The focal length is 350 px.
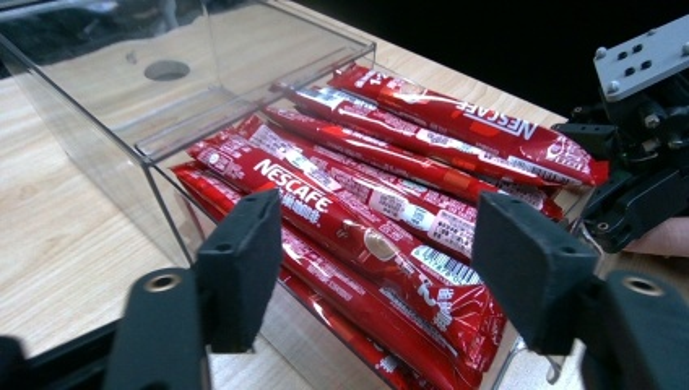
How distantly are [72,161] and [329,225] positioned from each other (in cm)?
27.1

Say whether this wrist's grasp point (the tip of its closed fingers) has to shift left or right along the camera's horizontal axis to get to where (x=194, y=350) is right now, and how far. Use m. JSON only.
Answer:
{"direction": "left", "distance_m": 0.033}

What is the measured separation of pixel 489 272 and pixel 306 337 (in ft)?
0.275

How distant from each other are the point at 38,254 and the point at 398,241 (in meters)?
0.240

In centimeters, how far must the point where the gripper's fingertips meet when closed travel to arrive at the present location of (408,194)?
4.8

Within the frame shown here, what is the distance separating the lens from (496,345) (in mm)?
109

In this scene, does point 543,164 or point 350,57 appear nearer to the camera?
point 543,164

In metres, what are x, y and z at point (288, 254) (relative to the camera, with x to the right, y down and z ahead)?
(-0.021, 0.023, 0.133)

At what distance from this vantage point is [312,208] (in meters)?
0.132

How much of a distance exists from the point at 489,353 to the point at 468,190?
0.218 feet

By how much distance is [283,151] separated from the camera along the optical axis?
0.168 metres

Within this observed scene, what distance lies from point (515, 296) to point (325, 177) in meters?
0.098

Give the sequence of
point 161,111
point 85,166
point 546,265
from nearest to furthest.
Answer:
point 546,265 → point 85,166 → point 161,111

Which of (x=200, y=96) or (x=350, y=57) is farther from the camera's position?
(x=200, y=96)

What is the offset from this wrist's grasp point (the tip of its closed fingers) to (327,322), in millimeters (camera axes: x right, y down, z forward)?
(-16, 39, 14)

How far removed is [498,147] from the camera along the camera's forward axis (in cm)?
16.9

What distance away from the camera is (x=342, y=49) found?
22.3 cm

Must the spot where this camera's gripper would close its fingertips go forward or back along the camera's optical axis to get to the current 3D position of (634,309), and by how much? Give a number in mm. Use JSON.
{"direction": "back", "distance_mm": 56}

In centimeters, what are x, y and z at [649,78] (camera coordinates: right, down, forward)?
(15.9, -6.0, 18.1)

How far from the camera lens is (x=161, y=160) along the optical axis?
5.63 inches

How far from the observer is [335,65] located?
0.202m

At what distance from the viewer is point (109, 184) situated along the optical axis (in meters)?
0.221

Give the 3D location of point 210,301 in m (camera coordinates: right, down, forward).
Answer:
(-0.026, 0.021, 0.070)

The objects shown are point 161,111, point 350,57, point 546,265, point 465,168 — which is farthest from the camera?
point 161,111

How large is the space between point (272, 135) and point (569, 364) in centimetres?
21.7

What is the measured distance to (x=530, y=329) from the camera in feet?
0.240

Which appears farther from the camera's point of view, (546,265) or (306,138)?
(306,138)
